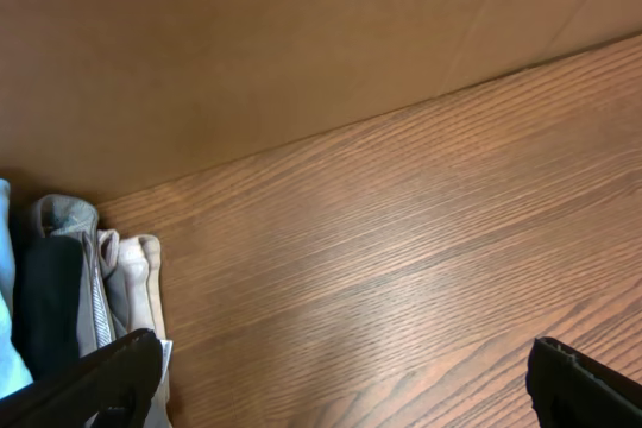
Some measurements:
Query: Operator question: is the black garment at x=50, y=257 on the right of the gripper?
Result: no
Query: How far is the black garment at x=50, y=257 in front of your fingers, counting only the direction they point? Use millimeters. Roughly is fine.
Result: 153
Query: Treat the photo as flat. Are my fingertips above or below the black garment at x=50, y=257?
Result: below
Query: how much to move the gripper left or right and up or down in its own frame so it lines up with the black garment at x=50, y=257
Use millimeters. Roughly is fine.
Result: left by 204, down by 70
